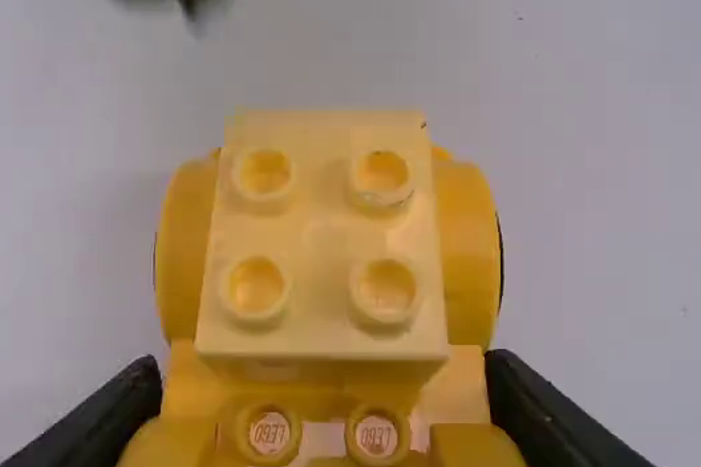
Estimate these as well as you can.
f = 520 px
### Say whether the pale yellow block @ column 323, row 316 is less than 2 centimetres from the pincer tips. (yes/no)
no

